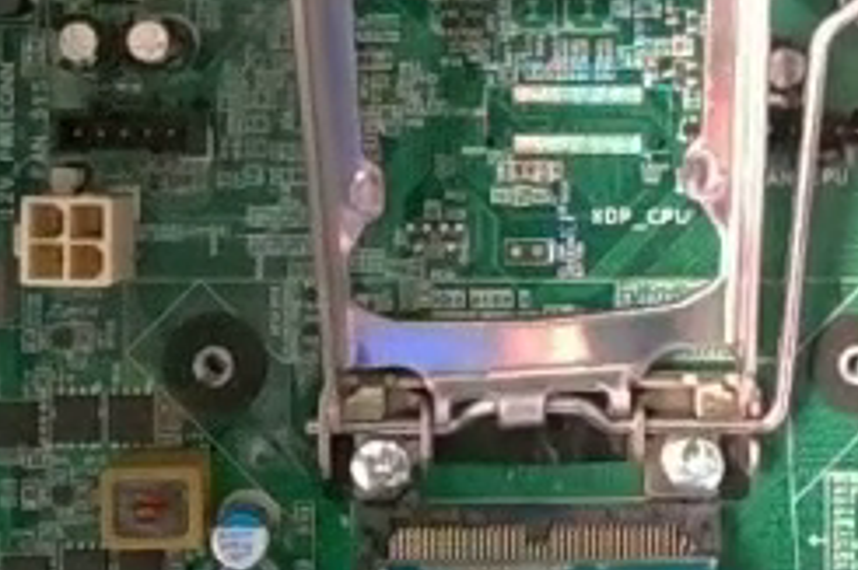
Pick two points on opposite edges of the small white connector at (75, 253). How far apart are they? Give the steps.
Physical size ≈ 1.0 cm
Opposite edges: (75, 194), (75, 288)
Size in the image = 288 - 194 = 94 px
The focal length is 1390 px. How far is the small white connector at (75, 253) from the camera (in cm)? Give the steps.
Distance from the camera = focal length × physical size / size in the image = 1390 × 1.0 / 94 = 14.8 cm
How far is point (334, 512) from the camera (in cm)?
15.9
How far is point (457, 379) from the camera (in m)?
0.151
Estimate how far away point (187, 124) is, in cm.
14.9
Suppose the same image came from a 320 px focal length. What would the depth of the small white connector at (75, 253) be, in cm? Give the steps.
Distance from the camera = focal length × physical size / size in the image = 320 × 1.0 / 94 = 3.4 cm
